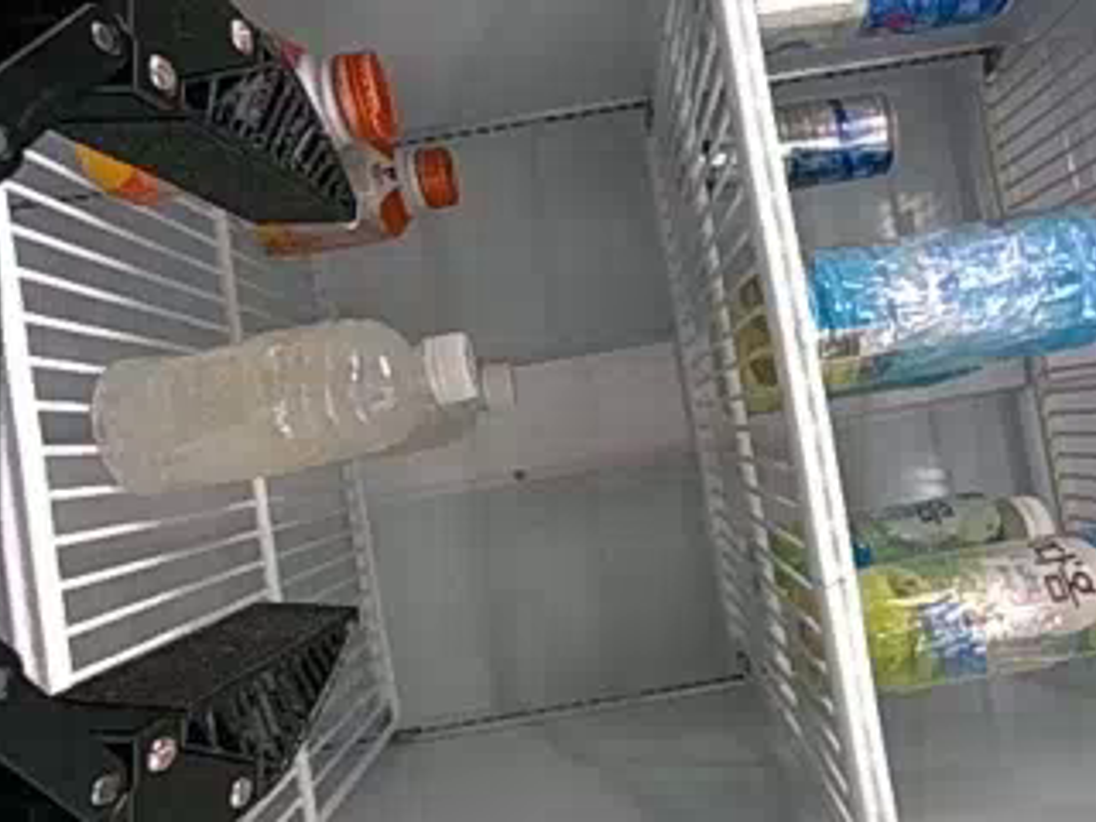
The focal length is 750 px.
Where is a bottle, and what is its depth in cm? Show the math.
Pixel: (303, 399)
Edges: (99, 437), (475, 365)
Span in pixels = sqrt((475 - 99)^2 + (437 - 365)^2) = 383 px
Real span: about 15.0 cm
Distance from the camera = focal length * real span / span in pixels = 750 * 15.0 / 383 = 29.4 cm
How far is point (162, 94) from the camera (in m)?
0.11
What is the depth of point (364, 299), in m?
0.61
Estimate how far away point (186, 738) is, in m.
0.11
